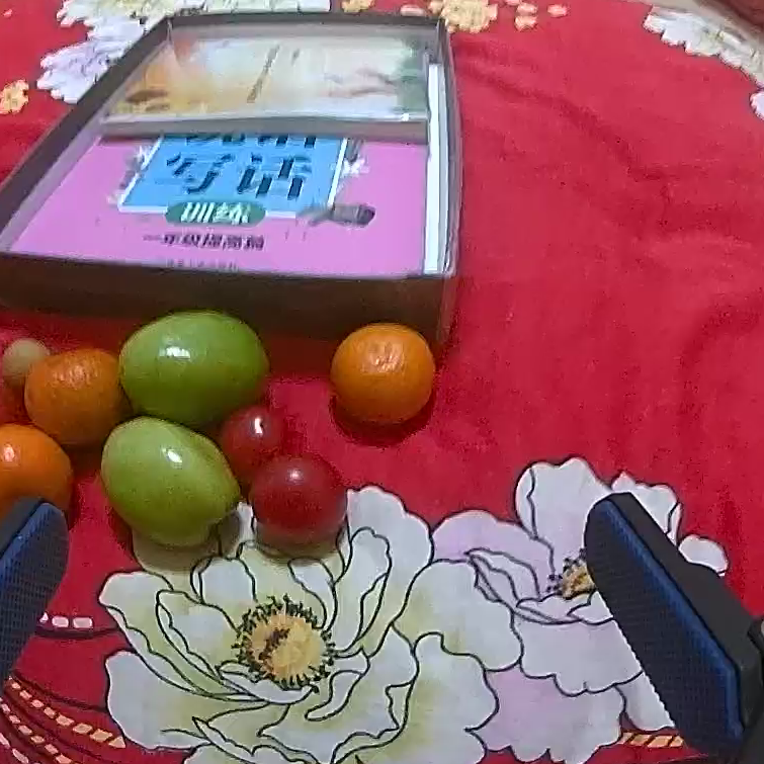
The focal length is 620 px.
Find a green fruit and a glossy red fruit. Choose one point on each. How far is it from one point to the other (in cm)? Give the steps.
Green fruit: at (192, 367), depth ≈ 21.6 cm
Glossy red fruit: at (299, 499), depth ≈ 18.9 cm
Offset in the image plane ≈ 5.5 cm
Depth offset = 21.6 - 18.9 = 2.7 cm
Straight-line distance = sqrt(offset in the image plane^2 + depth offset^2) = sqrt(5.5^2 + 2.7^2) = 6.1 cm
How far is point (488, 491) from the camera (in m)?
0.198
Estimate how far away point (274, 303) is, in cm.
24.2
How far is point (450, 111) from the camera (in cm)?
32.8
